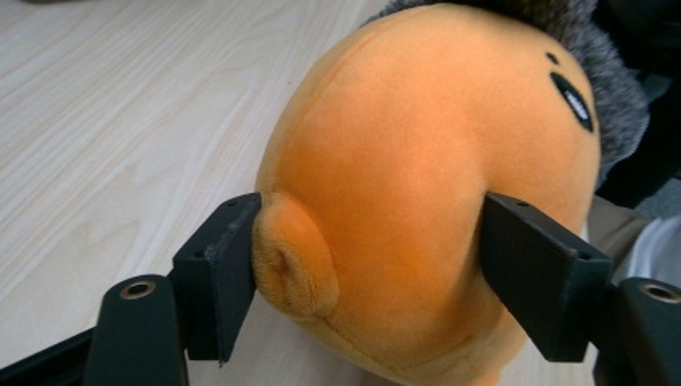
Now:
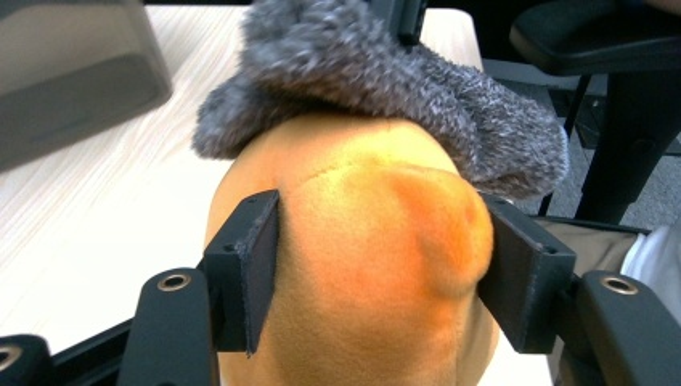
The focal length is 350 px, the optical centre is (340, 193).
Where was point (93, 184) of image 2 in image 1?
[184, 31]
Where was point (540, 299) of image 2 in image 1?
on the gripper
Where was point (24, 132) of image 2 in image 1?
out of view
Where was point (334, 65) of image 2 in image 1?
moved
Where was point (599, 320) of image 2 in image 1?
on the gripper
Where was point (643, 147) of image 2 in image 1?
out of view
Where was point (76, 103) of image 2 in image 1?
out of view
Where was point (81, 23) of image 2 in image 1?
out of view
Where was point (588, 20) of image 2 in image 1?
out of view
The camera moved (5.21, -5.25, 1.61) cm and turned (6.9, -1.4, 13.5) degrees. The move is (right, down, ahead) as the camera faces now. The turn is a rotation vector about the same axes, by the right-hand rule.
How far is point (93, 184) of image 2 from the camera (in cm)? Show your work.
Match in image 1: (184, 31)
Lens distortion: small
Corrected for the turn = (184, 31) rotated by (-6.9, 1.4, -13.5) degrees = (173, 118)
Shift in x = 173 - 93 = 80 px
Pixels from centre = 173 - 340 = -167 px
Depth = (focal length · move right - pixels from centre · move ahead) / shift = (350 · 5.21 - (-167) · 1.61) / 80 = (1823.5 - (-268.87)) / 80 = 2092.37 / 80 = 26.2 cm
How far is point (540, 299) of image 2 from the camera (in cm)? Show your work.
Match in image 1: it moves with the camera, so can't triangulate
Depth by eye ≈ 7.2 cm
